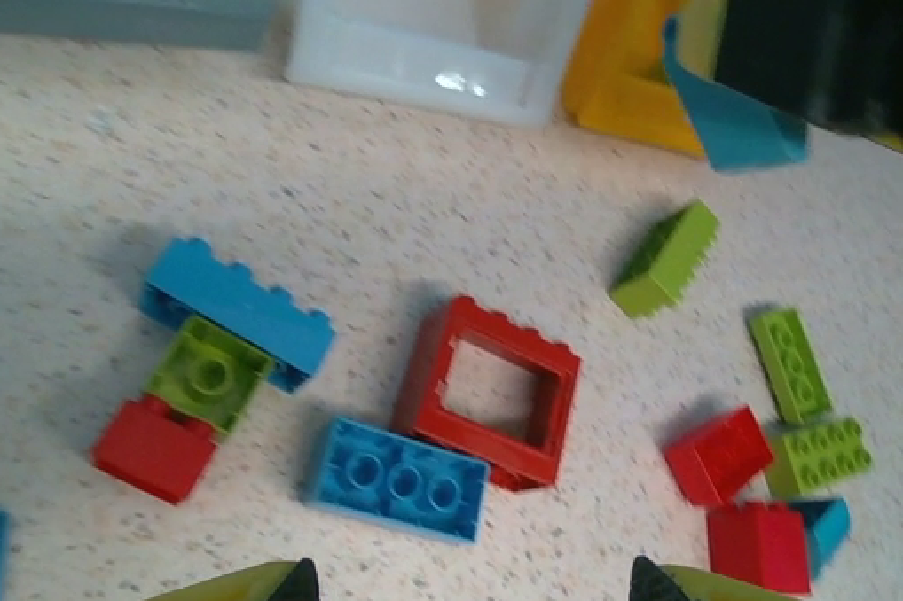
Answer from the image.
> If objects are stored in an array ordered by image column, with index 0 at the left, which gets index 0: the green brick near [657, 275] or the lime brick near [818, 454]?
The green brick
> Quick one: tapping the green brick near [657, 275] to move it nearer the lime brick near [818, 454]. left or right side, as seen in the image?
Left
